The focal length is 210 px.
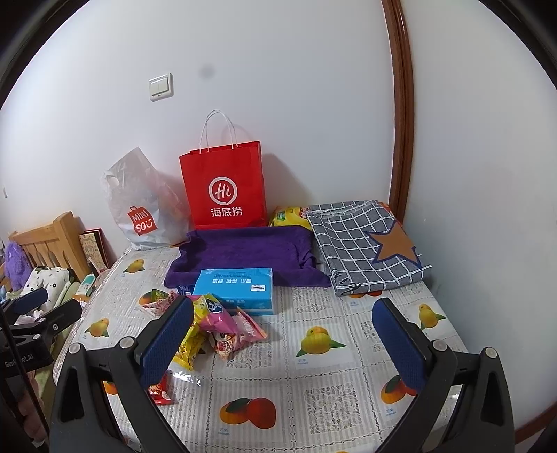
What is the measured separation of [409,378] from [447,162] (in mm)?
600

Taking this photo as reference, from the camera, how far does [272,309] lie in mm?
389

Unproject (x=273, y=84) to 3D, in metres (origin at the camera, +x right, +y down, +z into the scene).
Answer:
(-0.028, -0.466, 0.534)

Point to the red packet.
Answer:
(161, 392)

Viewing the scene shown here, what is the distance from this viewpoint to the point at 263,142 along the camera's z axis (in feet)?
2.059

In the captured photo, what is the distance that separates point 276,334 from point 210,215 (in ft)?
1.337

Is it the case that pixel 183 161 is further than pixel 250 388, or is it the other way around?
pixel 183 161

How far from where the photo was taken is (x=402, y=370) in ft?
0.220

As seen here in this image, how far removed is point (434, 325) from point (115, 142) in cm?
110.5

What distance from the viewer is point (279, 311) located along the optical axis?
1.342 ft

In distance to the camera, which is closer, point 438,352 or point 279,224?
point 438,352

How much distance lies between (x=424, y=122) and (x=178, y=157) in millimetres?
807

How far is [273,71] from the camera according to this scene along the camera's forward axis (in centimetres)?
51.2

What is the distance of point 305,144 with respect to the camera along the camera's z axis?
0.636 metres

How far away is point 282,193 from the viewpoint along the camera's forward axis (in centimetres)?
71.7

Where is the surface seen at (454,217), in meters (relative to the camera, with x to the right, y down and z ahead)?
(0.456, -0.053, 0.436)

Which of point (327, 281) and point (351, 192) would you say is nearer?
point (327, 281)

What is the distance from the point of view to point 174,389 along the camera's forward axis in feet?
0.829
